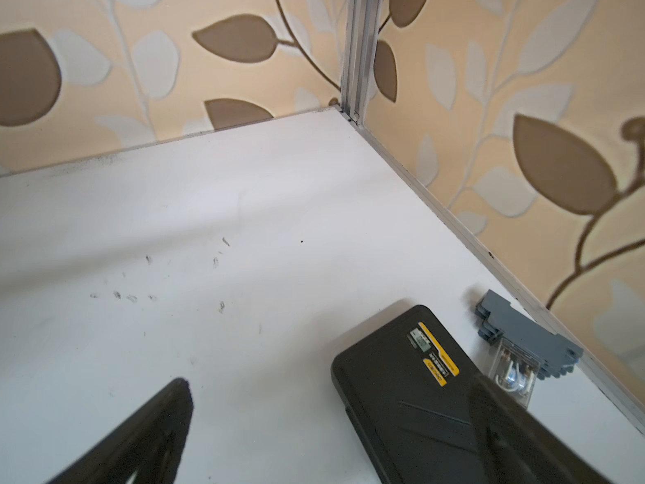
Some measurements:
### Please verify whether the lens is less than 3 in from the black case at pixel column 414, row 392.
no

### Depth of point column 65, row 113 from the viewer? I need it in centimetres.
35.2 cm

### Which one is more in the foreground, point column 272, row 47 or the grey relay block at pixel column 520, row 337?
the grey relay block at pixel column 520, row 337

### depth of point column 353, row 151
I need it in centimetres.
42.6 cm

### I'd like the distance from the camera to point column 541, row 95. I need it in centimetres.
22.6 cm

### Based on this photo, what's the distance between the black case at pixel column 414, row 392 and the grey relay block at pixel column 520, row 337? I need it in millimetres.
109 mm

